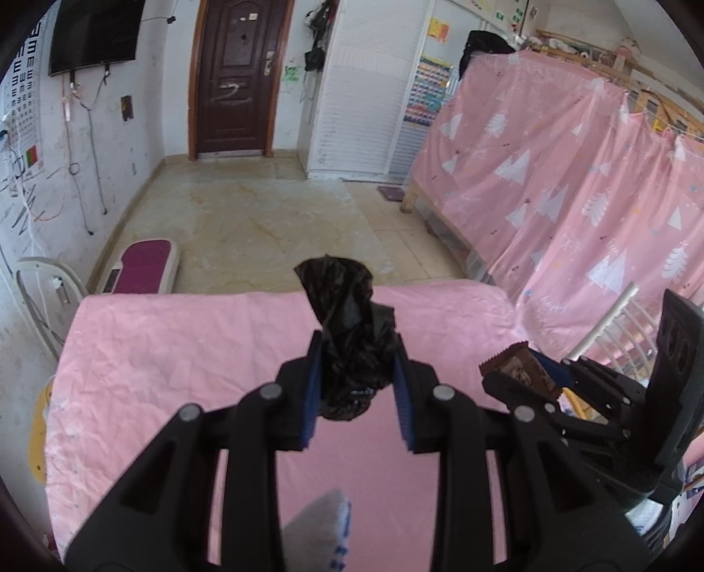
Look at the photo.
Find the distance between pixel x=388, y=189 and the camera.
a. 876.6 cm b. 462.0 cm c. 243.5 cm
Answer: c. 243.5 cm
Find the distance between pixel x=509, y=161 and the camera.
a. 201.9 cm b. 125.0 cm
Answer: b. 125.0 cm
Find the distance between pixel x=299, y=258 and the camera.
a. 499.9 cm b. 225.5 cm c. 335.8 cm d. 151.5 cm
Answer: d. 151.5 cm
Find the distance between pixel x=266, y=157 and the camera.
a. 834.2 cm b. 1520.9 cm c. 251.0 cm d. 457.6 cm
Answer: c. 251.0 cm
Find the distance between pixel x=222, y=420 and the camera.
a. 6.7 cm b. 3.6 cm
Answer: a. 6.7 cm
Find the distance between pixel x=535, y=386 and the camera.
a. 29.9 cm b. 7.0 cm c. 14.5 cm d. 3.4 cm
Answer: c. 14.5 cm
